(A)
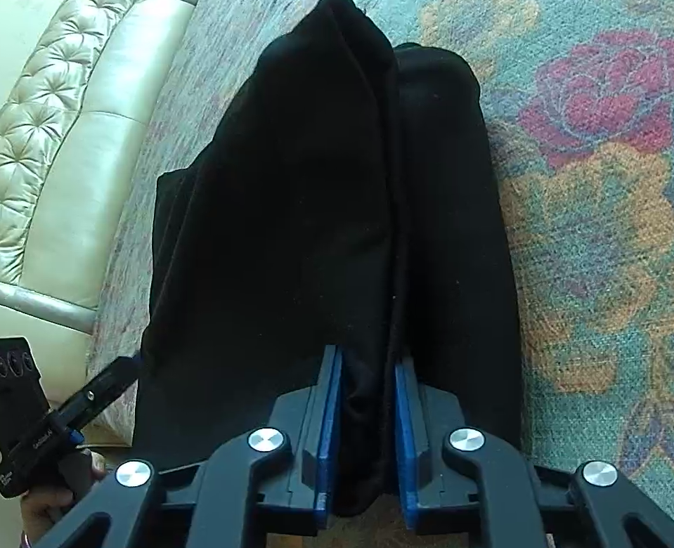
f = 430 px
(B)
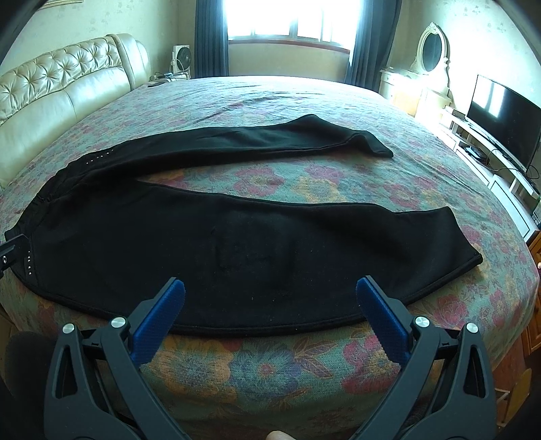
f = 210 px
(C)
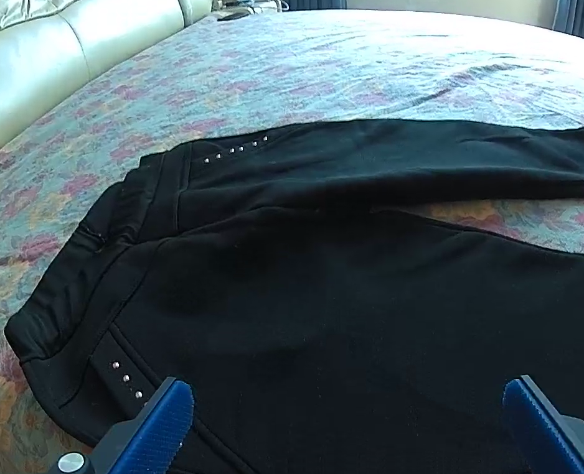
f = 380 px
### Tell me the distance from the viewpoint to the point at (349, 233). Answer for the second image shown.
9.4 inches

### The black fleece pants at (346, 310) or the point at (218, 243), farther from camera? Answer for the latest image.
the point at (218, 243)

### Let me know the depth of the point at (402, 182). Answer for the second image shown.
13.7 inches

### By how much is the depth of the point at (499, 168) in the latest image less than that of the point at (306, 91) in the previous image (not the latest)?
21.5 inches

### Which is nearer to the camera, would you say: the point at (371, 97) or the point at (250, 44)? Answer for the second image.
the point at (371, 97)

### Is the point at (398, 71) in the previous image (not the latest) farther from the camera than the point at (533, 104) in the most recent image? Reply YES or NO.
YES

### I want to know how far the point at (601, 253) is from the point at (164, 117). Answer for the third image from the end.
44.8 inches

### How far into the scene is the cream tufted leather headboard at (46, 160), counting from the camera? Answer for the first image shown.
43.1 inches

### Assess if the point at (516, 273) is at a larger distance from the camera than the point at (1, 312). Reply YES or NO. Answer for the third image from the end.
NO

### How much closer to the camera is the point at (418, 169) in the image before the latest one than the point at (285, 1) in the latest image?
86.3 inches

